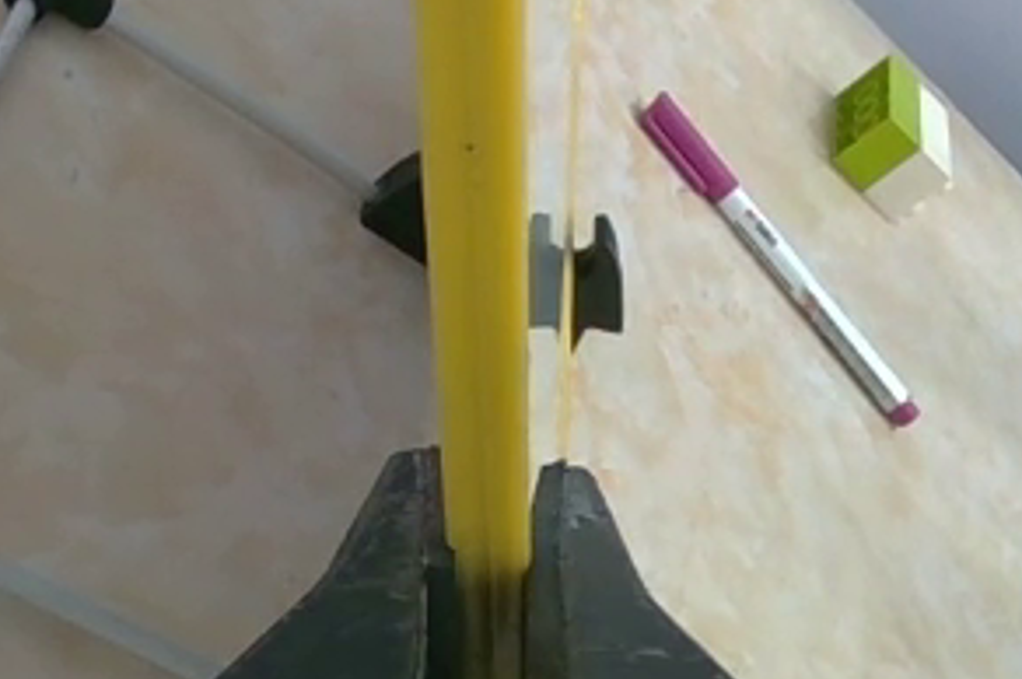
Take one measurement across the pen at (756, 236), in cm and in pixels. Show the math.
True span ≈ 14.1 cm
Opposite edges: (651, 104), (905, 421)
Apparent span = sqrt((905 - 651)^2 + (421 - 104)^2) = 406 px
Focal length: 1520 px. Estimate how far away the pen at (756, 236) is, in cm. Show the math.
Distance = focal length * true span / apparent span = 1520 * 14.1 / 406 = 52.8 cm
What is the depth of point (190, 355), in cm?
31.0
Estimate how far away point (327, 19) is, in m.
0.421
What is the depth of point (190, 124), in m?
0.352
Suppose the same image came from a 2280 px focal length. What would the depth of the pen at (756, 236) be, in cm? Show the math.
Distance = focal length * true span / apparent span = 2280 * 14.1 / 406 = 79.2 cm
